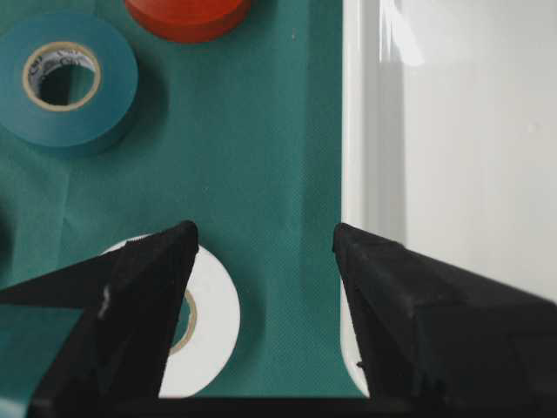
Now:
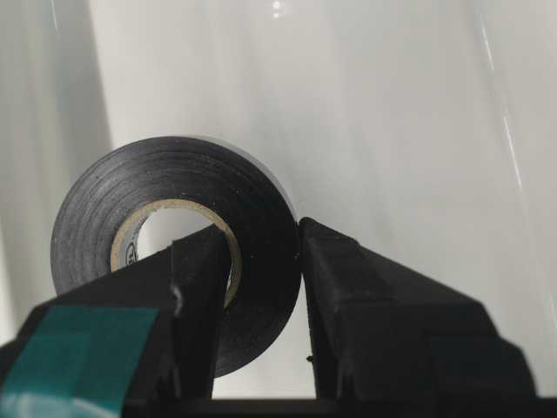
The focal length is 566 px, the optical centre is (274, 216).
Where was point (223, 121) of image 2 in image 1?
[477, 39]
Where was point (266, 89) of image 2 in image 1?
[509, 25]
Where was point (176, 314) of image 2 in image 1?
on the gripper
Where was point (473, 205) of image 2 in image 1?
out of view
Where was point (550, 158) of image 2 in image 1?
out of view
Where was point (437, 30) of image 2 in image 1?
out of view
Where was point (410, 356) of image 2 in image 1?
on the gripper
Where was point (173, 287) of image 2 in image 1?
on the gripper
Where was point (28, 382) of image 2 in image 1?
on the gripper
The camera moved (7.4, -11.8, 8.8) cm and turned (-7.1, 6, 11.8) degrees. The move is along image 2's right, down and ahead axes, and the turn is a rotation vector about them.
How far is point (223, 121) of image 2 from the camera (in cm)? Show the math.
In image 1: (477, 39)
Lens distortion: small
Corrected for the turn = (477, 39) rotated by (7.1, -6, -11.8) degrees = (373, -68)
Shift in y = -68 - 121 = -189 px
Pixels from centre = -68 - 216 = -284 px
Depth = (focal length * move down - pixels from centre * move ahead) / shift = (566 * (-11.8) - (-284) * 8.8) / (-189) = (-6678.8 - (-2499.2)) / (-189) = -4179.6 / (-189) = 22.1 cm
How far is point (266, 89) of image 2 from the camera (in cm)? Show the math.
In image 1: (509, 25)
Lens distortion: small
Corrected for the turn = (509, 25) rotated by (7.1, -6, -11.8) degrees = (402, -88)
Shift in y = -88 - 89 = -177 px
Pixels from centre = -88 - 216 = -304 px
Depth = (focal length * move down - pixels from centre * move ahead) / shift = (566 * (-11.8) - (-304) * 8.8) / (-177) = (-6678.8 - (-2675.2)) / (-177) = -4003.6 / (-177) = 22.6 cm
